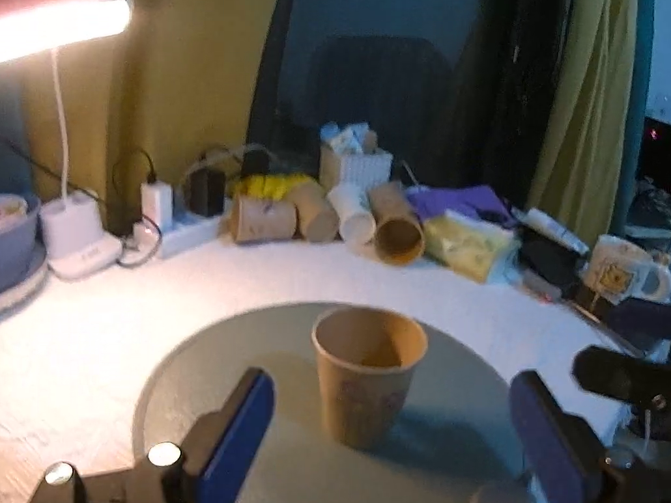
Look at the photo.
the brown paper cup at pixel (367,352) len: 3.8 in
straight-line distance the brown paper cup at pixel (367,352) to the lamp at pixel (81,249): 16.0 in
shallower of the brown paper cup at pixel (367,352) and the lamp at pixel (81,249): The brown paper cup
